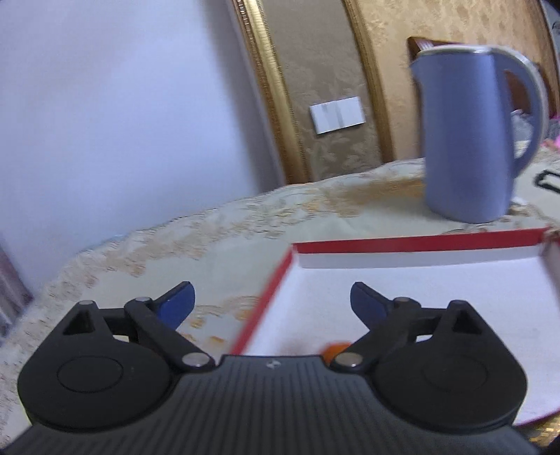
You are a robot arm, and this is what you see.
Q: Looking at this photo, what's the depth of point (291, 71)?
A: 673 mm
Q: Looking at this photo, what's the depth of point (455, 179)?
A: 276 mm
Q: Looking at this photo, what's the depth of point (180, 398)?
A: 46 mm
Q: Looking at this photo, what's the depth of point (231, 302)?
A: 285 mm
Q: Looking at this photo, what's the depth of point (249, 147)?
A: 819 mm
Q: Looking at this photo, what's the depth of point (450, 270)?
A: 219 mm
